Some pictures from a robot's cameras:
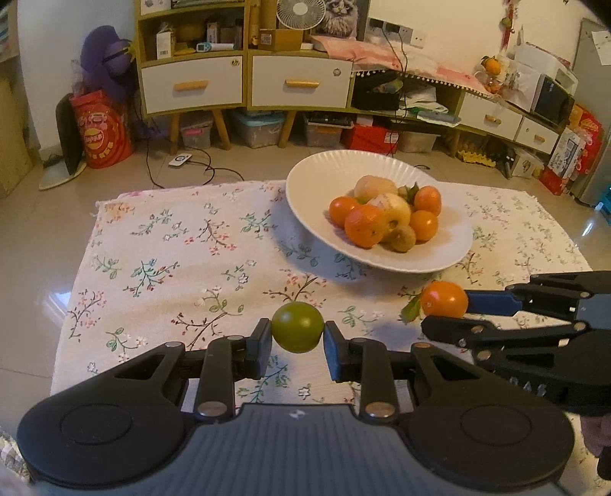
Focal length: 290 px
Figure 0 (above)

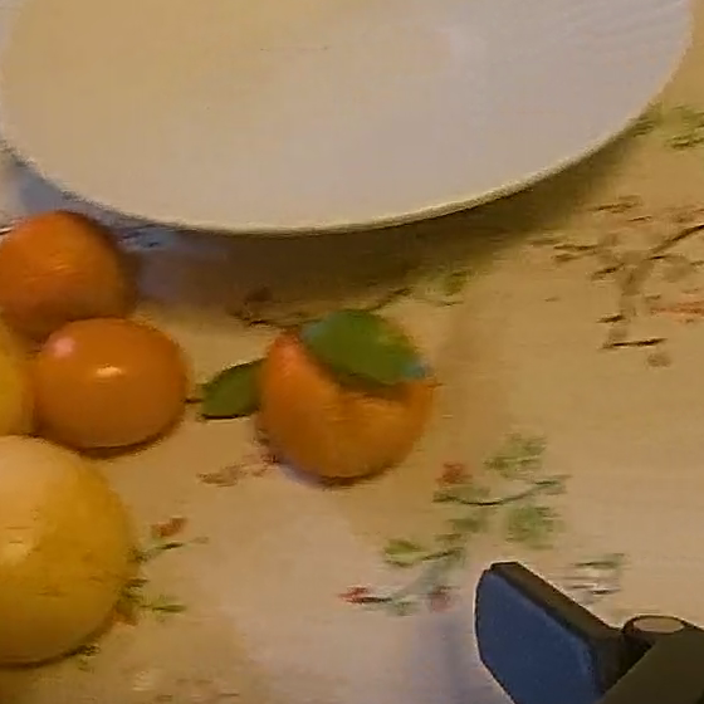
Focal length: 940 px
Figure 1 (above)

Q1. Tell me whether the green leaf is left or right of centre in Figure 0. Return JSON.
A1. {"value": "right"}

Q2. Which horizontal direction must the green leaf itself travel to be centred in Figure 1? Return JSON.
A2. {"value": "right"}

